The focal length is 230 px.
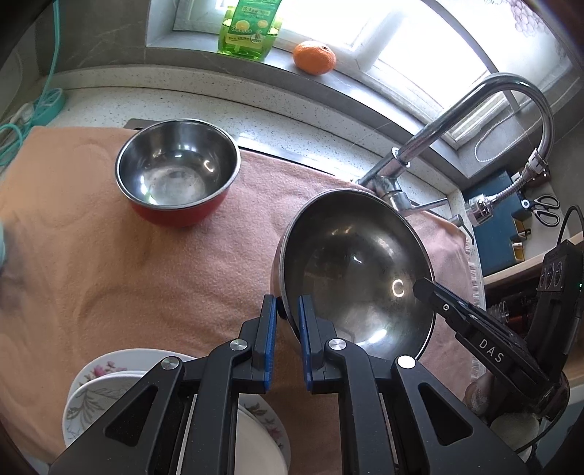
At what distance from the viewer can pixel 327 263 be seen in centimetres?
18.0

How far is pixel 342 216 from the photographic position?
18.0cm

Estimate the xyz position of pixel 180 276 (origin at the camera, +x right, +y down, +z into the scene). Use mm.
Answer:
(-95, 30, 181)

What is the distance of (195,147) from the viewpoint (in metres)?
0.20

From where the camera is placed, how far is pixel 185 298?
0.18 meters

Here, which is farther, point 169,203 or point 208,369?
point 169,203

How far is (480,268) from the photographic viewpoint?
391 mm

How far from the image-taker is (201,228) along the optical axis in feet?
0.67

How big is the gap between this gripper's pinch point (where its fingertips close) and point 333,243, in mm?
73

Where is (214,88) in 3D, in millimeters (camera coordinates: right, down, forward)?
(-128, -270, 309)

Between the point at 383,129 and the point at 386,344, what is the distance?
0.40m

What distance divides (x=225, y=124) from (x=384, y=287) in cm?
32.2

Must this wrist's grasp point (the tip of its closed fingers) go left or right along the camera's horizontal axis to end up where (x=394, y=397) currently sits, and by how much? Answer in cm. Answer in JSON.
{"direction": "right", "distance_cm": 3.6}

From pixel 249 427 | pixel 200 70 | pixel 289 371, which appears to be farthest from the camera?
pixel 200 70

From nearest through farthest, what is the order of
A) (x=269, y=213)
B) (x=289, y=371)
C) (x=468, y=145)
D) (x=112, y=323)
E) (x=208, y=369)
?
(x=208, y=369) < (x=112, y=323) < (x=289, y=371) < (x=269, y=213) < (x=468, y=145)

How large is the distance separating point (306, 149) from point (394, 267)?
0.826 ft

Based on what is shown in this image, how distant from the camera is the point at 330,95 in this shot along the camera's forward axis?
332 millimetres

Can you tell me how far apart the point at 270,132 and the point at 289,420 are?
15.57 inches

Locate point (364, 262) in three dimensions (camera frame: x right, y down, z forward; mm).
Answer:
(68, 17, 190)

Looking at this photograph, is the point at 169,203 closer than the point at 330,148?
Yes

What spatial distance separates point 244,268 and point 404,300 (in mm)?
151

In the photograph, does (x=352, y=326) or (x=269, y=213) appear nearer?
(x=352, y=326)

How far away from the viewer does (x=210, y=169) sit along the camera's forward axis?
0.20 meters

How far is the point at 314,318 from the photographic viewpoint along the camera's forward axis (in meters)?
0.10

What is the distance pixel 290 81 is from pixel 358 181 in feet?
0.69

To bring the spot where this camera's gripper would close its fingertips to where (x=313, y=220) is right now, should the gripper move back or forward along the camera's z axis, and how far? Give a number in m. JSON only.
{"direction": "forward", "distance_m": 0.037}

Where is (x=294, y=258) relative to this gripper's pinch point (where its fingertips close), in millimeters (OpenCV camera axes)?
(5, -24, 34)
